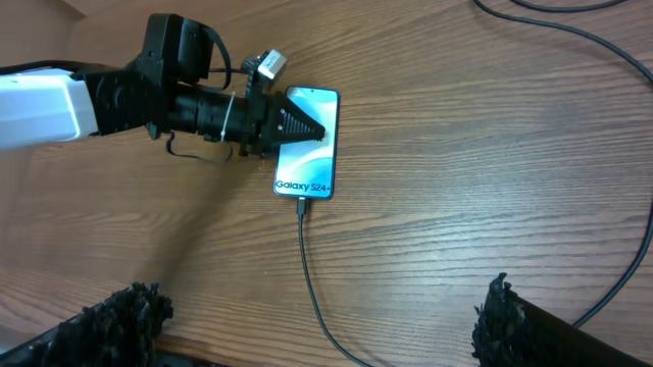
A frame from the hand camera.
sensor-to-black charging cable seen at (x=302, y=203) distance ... 43.5 centimeters
